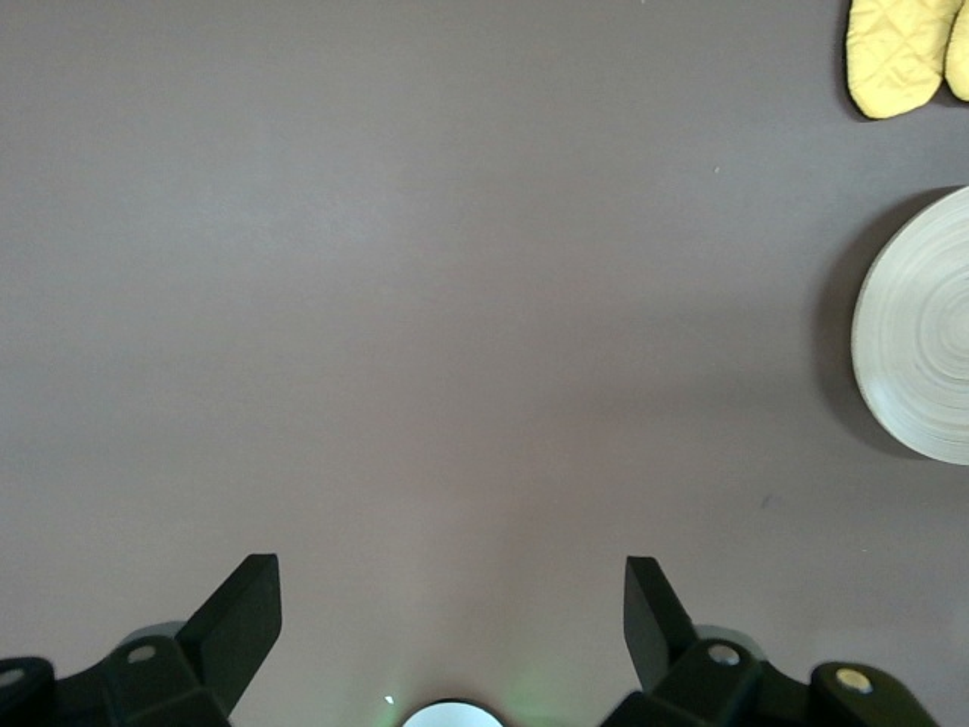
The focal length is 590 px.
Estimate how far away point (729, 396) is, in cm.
65.5
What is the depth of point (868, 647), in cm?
71.8
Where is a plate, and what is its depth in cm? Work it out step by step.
Location: (910, 332)
Endpoints: (910, 220), (910, 447)
Size in pixels = 447 − 220 = 227 px
Real size ≈ 23.9 cm
Depth = focal length × real size ÷ size in pixels = 590 × 23.9 ÷ 227 = 62.1 cm
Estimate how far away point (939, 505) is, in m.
0.682
